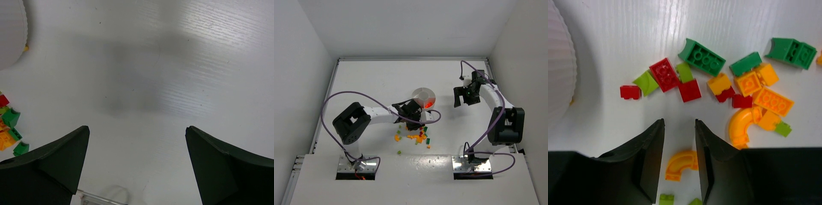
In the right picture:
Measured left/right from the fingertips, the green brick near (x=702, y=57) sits 1.9 cm right.
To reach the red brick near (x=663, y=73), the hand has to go left.
